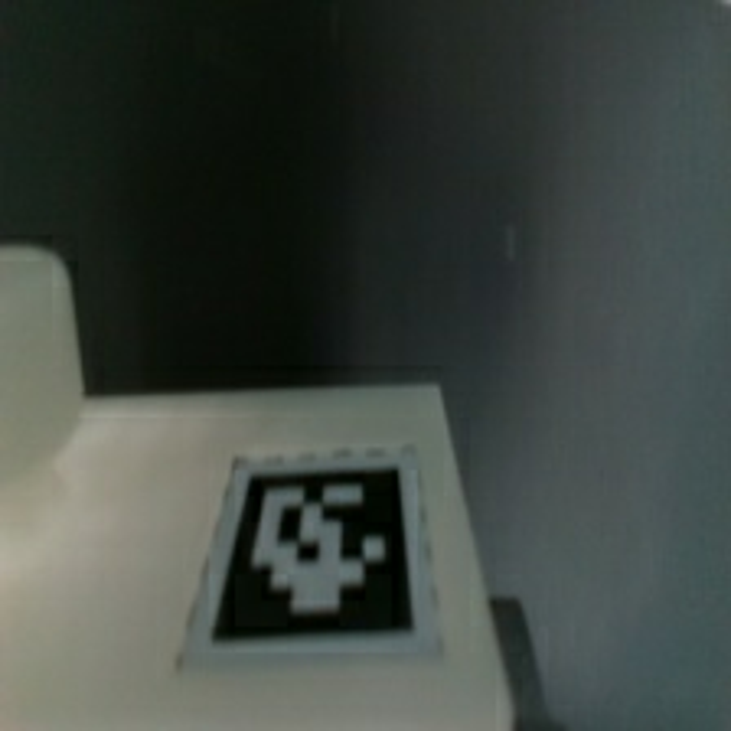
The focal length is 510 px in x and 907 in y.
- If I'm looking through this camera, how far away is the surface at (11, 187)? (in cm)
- Approximately 11.4 cm.
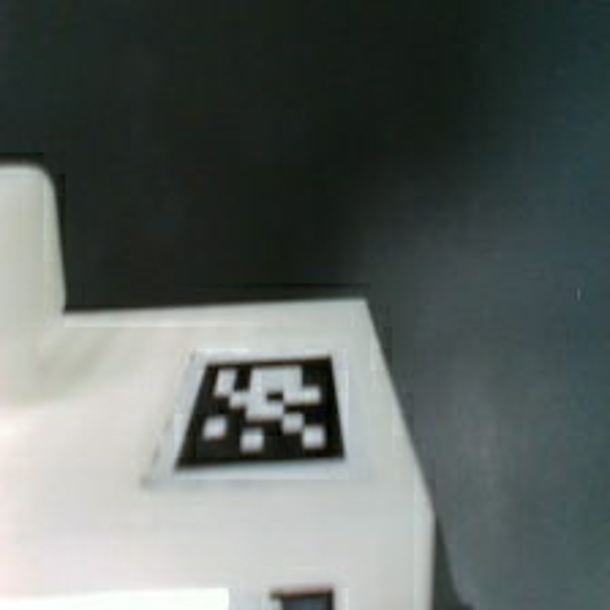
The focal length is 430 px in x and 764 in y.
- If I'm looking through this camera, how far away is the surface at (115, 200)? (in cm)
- Approximately 10.7 cm.
